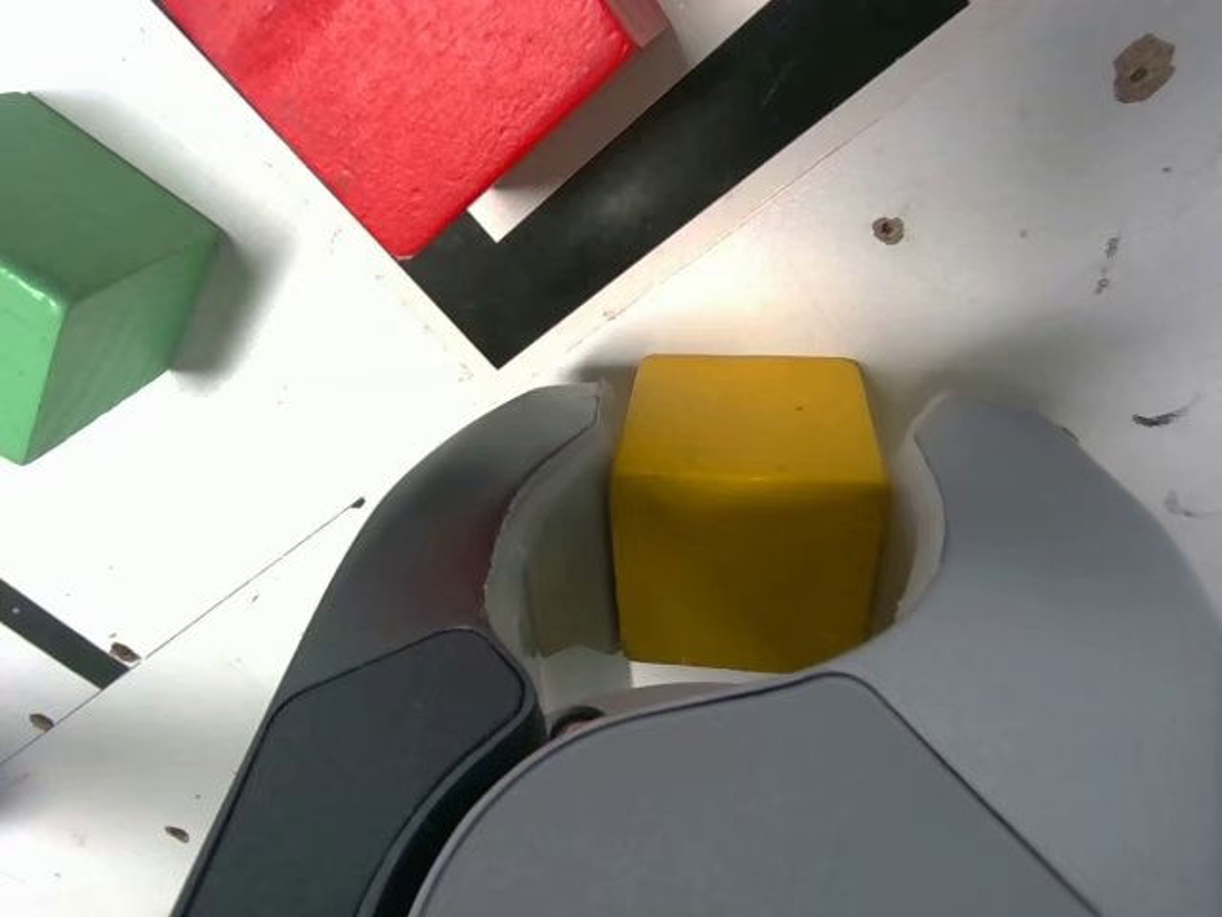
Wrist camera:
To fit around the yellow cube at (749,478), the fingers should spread 0.039 metres.
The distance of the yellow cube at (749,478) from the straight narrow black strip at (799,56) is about 0.064 metres.
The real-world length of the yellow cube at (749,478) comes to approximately 0.054 metres.
